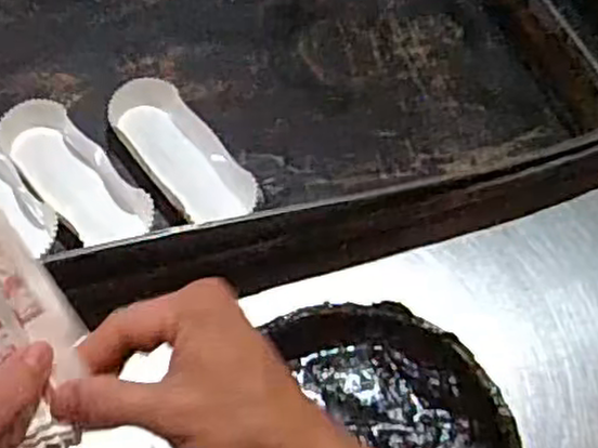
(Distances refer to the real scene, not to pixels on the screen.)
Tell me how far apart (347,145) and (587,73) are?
0.229 m

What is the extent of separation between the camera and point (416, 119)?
0.733 meters

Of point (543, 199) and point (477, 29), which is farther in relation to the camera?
point (477, 29)

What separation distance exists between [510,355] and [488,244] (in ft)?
0.337

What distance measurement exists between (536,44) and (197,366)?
1.803ft

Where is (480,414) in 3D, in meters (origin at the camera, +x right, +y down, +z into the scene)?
(0.122, 0.131, 0.561)

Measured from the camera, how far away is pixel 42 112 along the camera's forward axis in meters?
0.614

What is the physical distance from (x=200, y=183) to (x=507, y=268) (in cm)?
27.7

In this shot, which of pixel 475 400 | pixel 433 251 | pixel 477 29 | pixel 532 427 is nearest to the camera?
pixel 475 400

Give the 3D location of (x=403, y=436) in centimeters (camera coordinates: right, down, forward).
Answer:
(7.1, 15.0, 56.9)

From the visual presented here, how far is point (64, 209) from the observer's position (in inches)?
23.47

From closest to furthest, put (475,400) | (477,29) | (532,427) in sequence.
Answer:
(475,400) < (532,427) < (477,29)

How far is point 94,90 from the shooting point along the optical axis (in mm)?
643

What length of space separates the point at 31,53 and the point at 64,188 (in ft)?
0.496

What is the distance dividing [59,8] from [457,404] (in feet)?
1.609

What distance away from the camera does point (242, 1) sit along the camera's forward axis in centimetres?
76.4

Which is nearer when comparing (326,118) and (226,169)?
(226,169)

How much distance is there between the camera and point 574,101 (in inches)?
29.20

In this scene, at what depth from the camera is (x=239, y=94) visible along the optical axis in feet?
2.283

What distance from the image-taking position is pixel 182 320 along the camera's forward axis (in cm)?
36.2

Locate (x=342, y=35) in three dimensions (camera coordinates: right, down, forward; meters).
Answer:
(0.042, -0.191, 0.768)

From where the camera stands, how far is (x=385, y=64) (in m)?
0.756
